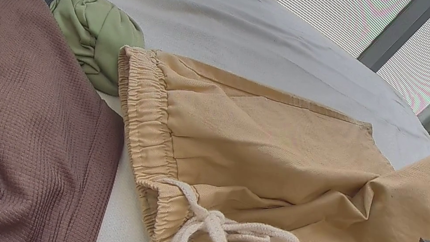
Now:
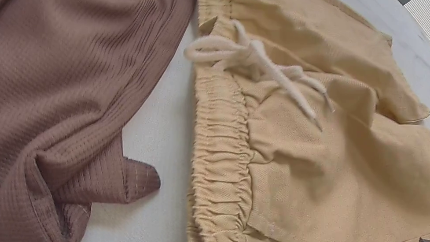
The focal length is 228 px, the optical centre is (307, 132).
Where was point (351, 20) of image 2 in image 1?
[324, 119]
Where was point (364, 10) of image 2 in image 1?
[337, 97]
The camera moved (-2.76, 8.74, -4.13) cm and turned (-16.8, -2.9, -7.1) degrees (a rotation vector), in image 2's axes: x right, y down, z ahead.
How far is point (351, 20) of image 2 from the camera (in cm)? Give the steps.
Same point in image 1: (324, 119)
Lens distortion: too large to triangulate
Estimated depth: about 42.0 cm
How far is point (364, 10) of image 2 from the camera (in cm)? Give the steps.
Same point in image 1: (337, 97)
Lens distortion: too large to triangulate
Estimated depth: about 52.8 cm
